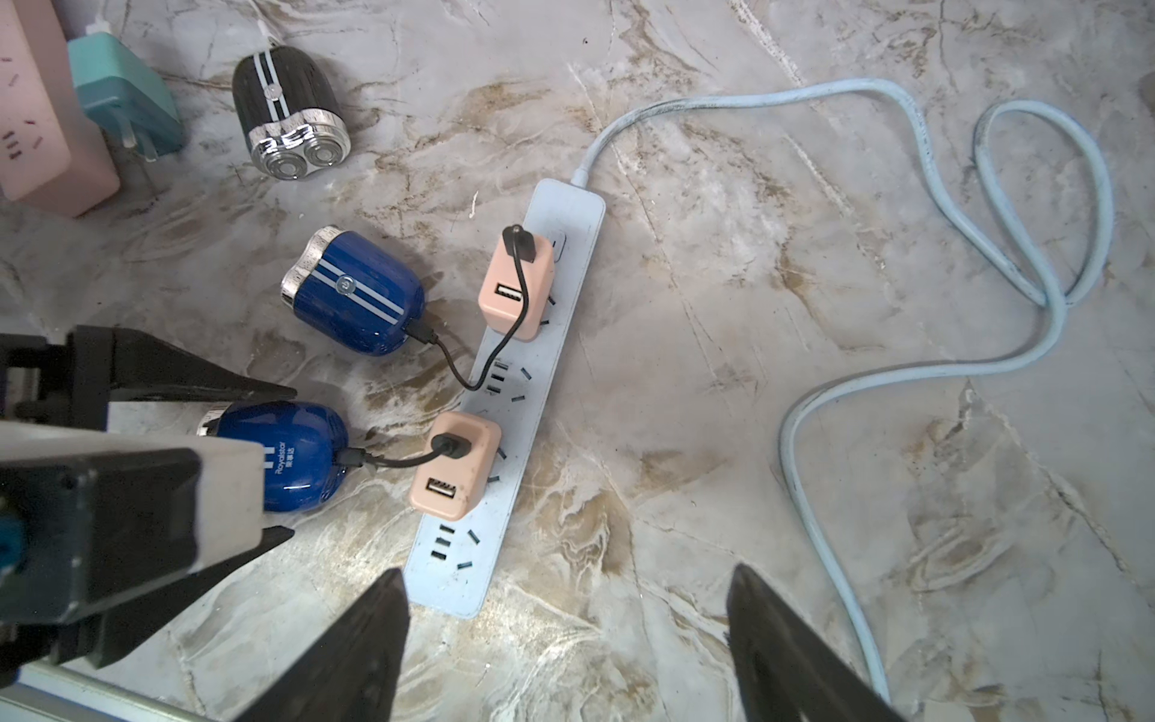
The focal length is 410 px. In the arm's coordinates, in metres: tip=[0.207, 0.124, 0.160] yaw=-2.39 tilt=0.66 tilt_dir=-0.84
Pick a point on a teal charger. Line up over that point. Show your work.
Teal charger: pixel (126, 98)
Where the gripper would land: (566, 502)
Offset right in the image ≈ -0.253 m
Offset up in the image ≈ 0.209 m
Image right, in the arm's axes = (cos(yaw), sin(yaw)) = (cos(-2.39), sin(-2.39)) = (-0.731, -0.683)
Image up, in the arm's axes = (-sin(yaw), cos(yaw)) = (0.683, -0.731)
Move = offset right × image right + offset up × image up = -0.253 × (-0.731, -0.683) + 0.209 × (0.683, -0.731) = (0.328, 0.020) m
Goal = tip + move = (0.207, 0.124) + (0.328, 0.020) = (0.535, 0.144) m
Length of the move = √(0.328² + 0.020²) = 0.329 m
Lined up before the move (within 0.02 m)? 0.329 ≥ 0.02, so no
